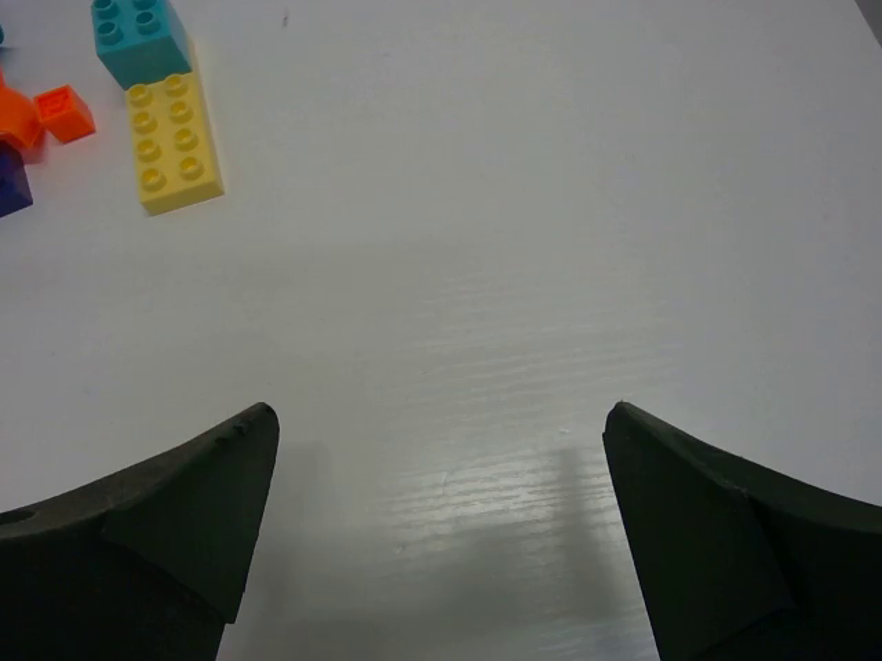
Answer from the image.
Suppose you trimmed away the left half of the picture. Would most of the yellow brick located at [175, 161] remain? Answer in JSON.
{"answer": "no"}
If I rotate the picture 270 degrees clockwise, is the gripper below or above the yellow brick located at [175, 161]? Answer in JSON.
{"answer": "above"}
